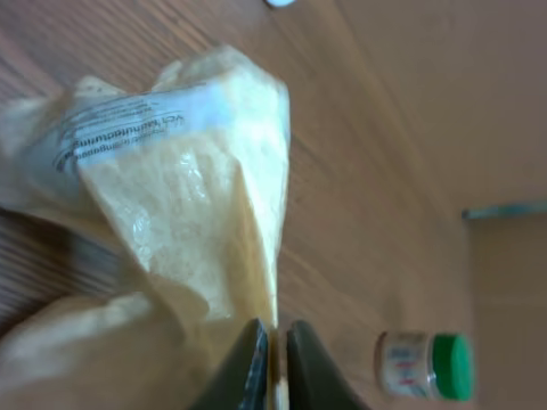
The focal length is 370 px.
[INFO] depth gap point (337, 162) vs the bag at (188, 195): 32 cm.
[INFO] farther from viewpoint the yellow pouch at (188, 171) vs point (343, 261): Point (343, 261).
[INFO] point (135, 106) depth value: 12 cm.
[INFO] point (422, 51) depth value: 55 cm.
[INFO] point (201, 303) distance to camera: 11 cm.
[INFO] 3D dist point (422, 51) to the yellow pouch at (188, 171): 55 cm.
[INFO] point (508, 272) z-depth: 75 cm.
